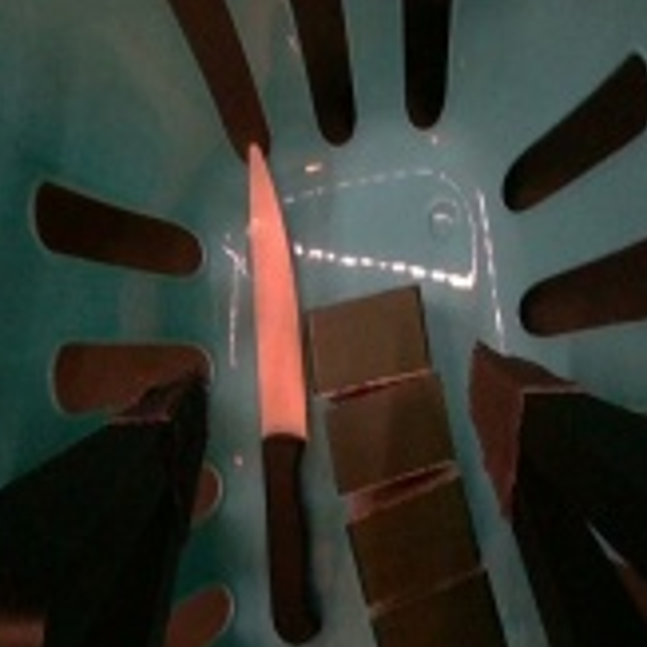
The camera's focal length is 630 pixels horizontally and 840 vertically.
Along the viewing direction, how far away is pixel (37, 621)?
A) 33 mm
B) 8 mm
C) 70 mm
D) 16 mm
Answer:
C
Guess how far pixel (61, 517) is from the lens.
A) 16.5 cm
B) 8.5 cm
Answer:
B
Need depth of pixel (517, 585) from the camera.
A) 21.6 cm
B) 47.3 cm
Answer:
A
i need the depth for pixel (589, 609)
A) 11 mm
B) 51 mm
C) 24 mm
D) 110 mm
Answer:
D
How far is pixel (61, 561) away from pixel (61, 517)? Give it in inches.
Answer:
0.4 in
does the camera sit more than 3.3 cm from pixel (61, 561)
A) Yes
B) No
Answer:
A
